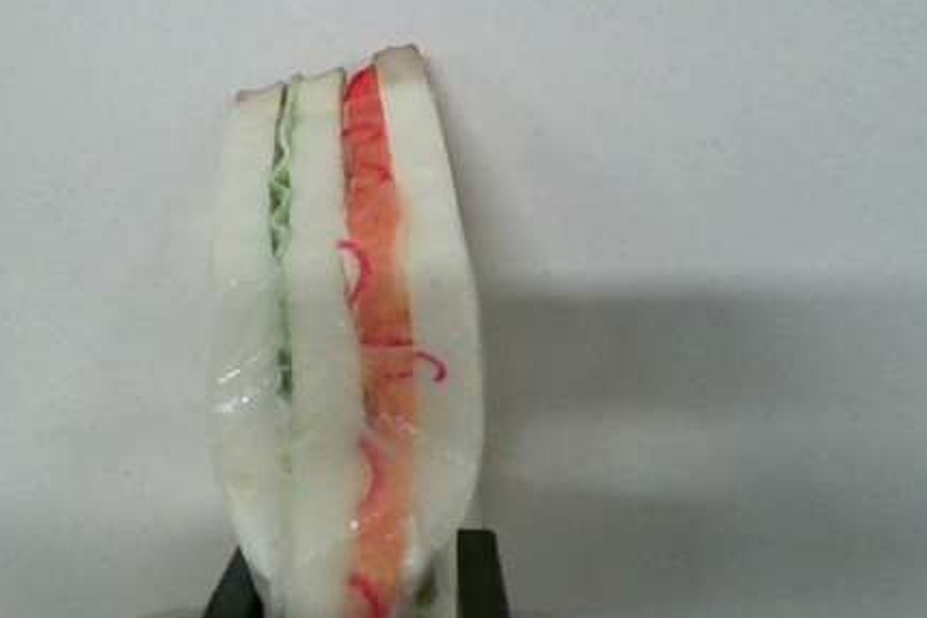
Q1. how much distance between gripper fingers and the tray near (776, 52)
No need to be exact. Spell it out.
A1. Fifteen centimetres.

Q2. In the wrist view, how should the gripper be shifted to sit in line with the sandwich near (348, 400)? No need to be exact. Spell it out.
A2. Left by zero centimetres, up by four centimetres.

